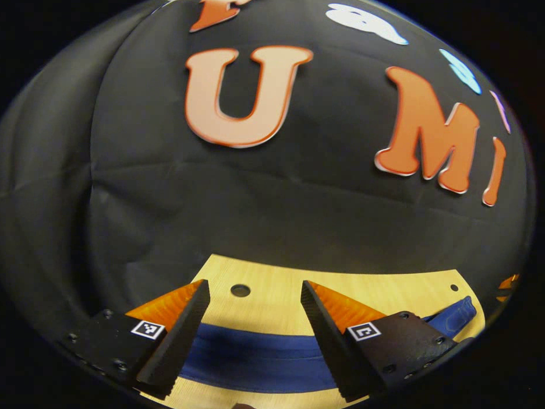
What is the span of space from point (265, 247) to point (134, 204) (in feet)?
1.435

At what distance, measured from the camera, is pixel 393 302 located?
1.518ft

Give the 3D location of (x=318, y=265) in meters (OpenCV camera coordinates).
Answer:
(0.155, 0.228, 0.578)

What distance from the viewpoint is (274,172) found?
42.2cm

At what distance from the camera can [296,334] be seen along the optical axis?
0.348 meters

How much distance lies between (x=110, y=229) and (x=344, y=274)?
0.843 meters

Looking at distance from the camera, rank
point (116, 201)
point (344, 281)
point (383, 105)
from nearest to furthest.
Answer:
1. point (383, 105)
2. point (116, 201)
3. point (344, 281)

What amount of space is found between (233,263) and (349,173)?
46.6 cm

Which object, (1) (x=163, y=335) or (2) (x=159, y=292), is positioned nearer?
(1) (x=163, y=335)

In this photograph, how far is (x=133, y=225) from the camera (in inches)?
19.17

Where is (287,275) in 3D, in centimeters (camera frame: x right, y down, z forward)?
(5.3, 26.6, 57.8)

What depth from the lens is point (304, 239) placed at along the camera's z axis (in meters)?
0.514

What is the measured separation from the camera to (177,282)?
2.048ft

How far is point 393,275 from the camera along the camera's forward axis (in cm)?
61.0

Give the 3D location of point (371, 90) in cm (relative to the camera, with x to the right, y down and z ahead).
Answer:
(22.6, -28.5, 29.4)

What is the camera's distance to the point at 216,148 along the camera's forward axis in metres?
0.405

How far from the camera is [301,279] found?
22.25 inches

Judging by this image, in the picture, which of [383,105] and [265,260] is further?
[265,260]

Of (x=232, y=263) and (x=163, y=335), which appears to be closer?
(x=163, y=335)

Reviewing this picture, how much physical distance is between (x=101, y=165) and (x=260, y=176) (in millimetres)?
504

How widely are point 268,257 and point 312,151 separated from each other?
38.8 cm

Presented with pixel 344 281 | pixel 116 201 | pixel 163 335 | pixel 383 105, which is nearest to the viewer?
pixel 163 335

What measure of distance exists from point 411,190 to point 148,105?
721 millimetres
